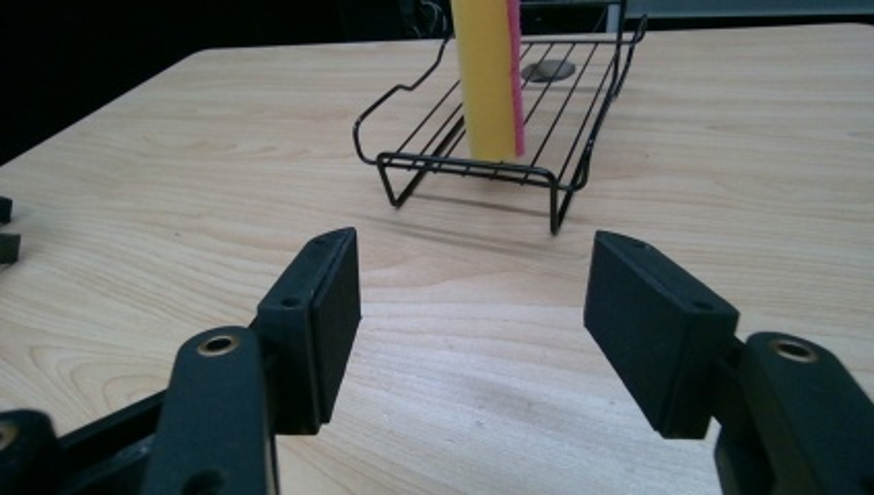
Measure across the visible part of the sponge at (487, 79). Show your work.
Real size ≈ 2.8 cm
Edges: (463, 80), (519, 78)
Size in the image = √((519 - 463)² + (80 - 78)²) = 56 px
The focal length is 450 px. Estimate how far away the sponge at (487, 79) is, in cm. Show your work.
Depth = focal length × real size / size in the image = 450 × 2.8 / 56 = 22.5 cm
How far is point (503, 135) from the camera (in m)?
0.243
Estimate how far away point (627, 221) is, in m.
0.254
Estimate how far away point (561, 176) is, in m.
0.288
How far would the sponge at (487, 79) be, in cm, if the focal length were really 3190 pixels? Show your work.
Depth = focal length × real size / size in the image = 3190 × 2.8 / 56 = 159.5 cm
